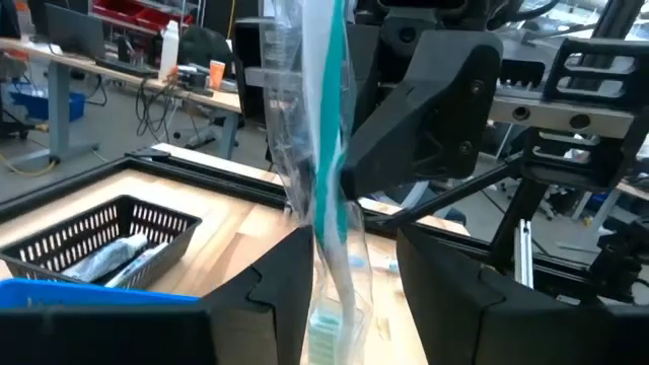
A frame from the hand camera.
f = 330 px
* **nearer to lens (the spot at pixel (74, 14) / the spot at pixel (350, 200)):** spot at pixel (350, 200)
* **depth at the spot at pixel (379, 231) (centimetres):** 62.0
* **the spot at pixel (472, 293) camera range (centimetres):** 6.2
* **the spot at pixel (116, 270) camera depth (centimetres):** 36.1
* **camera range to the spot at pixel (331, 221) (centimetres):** 8.7
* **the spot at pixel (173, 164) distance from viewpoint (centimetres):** 64.6
